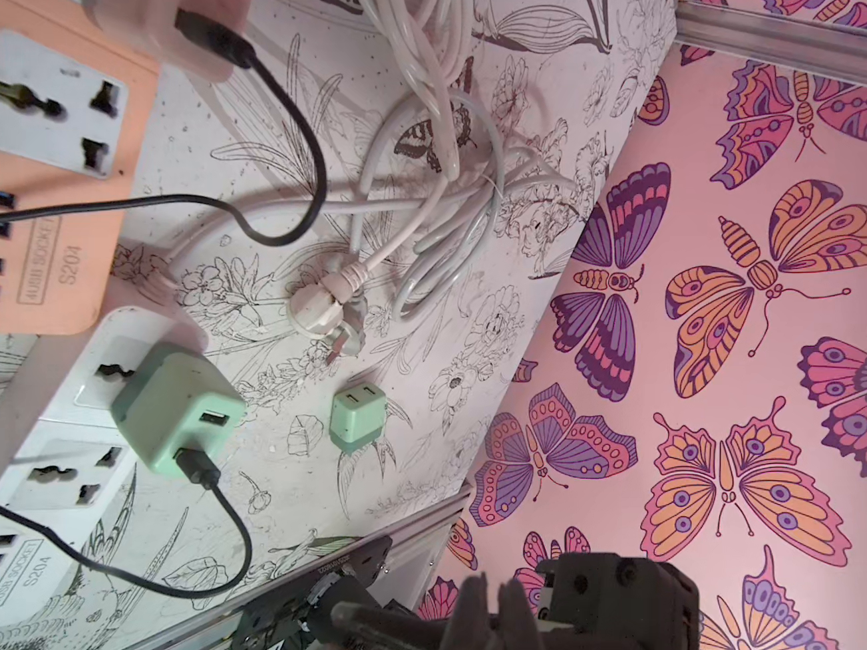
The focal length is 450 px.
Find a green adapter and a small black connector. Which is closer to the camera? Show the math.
Green adapter: at (176, 406), depth ~ 19.0 cm
Small black connector: at (202, 30), depth ~ 12.5 cm
Depths: 12.5 < 19.0
Answer: small black connector
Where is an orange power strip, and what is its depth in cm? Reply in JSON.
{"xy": [34, 96], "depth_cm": 14.4}
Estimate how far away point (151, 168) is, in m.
0.203
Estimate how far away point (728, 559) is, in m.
0.589
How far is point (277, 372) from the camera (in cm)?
31.6
